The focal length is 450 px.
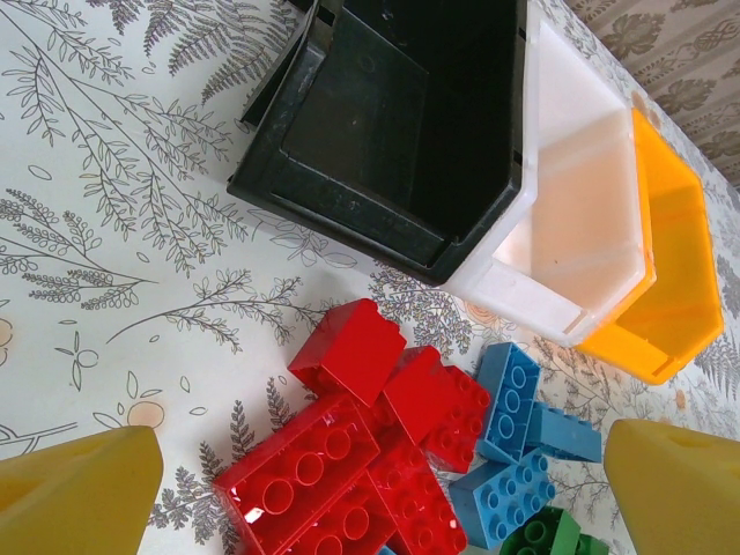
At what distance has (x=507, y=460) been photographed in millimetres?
252

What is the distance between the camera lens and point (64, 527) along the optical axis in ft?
0.221

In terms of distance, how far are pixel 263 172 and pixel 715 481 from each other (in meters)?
0.167

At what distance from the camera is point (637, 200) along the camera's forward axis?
0.967 feet

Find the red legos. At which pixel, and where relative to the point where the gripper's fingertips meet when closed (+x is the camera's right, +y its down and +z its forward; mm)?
(337,464), offset (-18, 45, 98)

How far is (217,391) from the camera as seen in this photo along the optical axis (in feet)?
0.622

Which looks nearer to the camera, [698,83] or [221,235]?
[221,235]

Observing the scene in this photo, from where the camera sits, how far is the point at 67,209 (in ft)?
0.567

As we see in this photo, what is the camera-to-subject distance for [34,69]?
17.7 cm

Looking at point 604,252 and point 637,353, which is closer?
point 604,252

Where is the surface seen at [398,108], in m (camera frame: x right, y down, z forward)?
(0.016, -0.111, 0.294)

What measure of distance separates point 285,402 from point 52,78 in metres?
0.166

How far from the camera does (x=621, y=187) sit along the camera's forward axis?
0.987 ft

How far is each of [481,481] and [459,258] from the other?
0.121m

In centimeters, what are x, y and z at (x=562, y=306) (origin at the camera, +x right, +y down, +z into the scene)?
(11.7, 1.8, 27.9)

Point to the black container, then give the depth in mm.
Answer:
(393, 139), 285 mm

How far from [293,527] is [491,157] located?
0.629 ft

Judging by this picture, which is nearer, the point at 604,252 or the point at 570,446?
the point at 570,446

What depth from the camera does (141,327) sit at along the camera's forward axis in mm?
178
